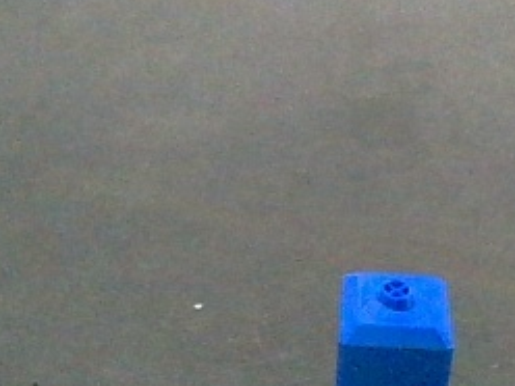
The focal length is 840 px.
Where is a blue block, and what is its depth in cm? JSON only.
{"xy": [397, 335], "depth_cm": 32.2}
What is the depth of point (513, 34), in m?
0.857
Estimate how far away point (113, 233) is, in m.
0.500
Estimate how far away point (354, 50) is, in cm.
79.0
